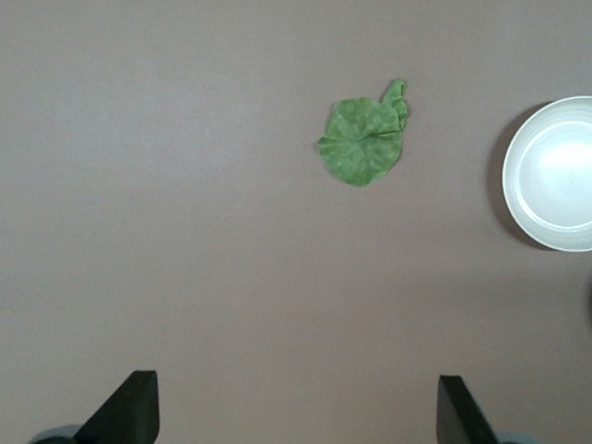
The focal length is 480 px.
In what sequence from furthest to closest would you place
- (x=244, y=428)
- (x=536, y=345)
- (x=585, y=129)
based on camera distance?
(x=244, y=428) → (x=536, y=345) → (x=585, y=129)

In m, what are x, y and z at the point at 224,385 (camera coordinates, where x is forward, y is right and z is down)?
(0.672, -0.098, 0.229)

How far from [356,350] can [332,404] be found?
0.279 ft

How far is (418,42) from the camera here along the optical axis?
600 mm

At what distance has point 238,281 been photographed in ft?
2.14

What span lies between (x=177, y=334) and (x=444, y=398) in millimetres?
578

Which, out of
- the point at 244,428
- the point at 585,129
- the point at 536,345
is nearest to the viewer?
the point at 585,129

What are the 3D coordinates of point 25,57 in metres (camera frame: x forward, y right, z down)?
(0.642, -0.354, -0.216)

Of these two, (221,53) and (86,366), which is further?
(86,366)

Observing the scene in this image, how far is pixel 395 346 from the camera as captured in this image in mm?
647

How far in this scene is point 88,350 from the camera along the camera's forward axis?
681 millimetres

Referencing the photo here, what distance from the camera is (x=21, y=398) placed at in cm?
69.6

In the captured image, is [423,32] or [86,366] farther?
[86,366]

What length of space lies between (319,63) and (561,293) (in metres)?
0.45

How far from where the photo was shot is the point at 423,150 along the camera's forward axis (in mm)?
614

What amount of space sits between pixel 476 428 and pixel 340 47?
566mm

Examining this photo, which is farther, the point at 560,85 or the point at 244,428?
the point at 244,428

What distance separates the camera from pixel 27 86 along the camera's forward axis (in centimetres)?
64.6

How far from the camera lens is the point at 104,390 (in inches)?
27.02

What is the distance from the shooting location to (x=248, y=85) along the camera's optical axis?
623mm

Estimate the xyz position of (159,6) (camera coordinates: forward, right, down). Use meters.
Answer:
(0.621, -0.175, -0.278)

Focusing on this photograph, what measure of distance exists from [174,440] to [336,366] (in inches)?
10.06

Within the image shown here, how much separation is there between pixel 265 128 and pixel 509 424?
20.91 inches
